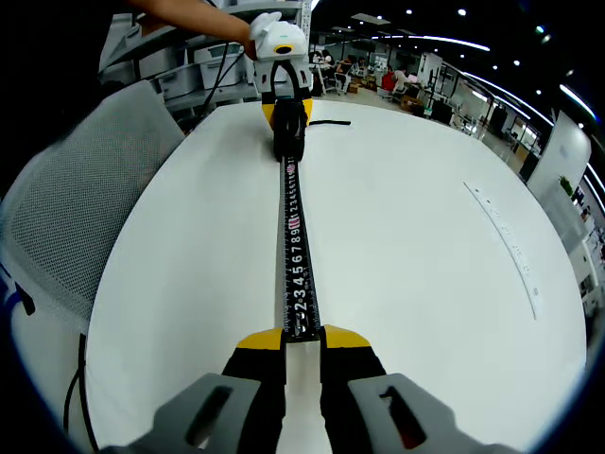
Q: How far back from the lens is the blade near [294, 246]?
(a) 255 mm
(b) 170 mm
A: (b)
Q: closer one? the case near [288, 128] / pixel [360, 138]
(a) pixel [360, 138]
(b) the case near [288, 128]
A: (b)
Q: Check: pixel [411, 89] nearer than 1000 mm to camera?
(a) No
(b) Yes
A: (a)
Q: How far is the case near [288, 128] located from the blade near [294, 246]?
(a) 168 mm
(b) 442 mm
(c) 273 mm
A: (a)
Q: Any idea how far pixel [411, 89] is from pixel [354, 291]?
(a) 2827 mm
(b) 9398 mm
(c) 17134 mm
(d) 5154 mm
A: (d)
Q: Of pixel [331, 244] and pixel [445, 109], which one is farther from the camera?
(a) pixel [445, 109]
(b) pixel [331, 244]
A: (a)
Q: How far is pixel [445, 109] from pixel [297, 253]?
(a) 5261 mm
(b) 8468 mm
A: (a)
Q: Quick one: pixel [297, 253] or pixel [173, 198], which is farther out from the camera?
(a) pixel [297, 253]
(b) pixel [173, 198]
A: (b)
